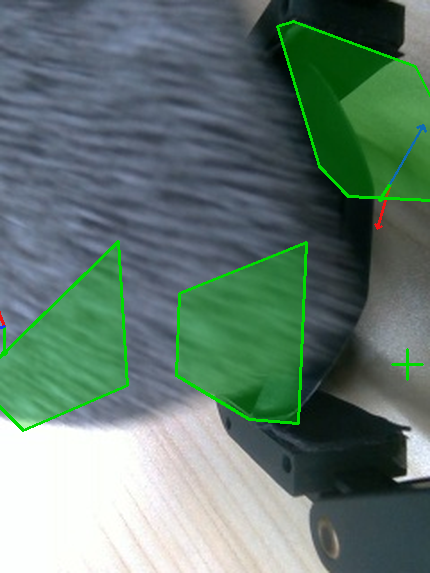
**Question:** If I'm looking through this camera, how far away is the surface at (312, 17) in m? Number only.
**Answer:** 0.061

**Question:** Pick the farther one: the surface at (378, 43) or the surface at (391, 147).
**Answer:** surface at (391, 147)

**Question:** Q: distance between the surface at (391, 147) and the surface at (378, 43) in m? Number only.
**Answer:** 0.033

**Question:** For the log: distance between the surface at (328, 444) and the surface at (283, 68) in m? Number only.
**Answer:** 0.065

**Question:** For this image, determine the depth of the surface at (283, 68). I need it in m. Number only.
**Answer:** 0.069

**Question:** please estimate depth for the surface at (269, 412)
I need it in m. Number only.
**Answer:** 0.071

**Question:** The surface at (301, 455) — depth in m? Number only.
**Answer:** 0.060

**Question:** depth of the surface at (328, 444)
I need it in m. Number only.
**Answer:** 0.063

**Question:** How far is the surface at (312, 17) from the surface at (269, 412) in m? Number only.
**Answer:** 0.066

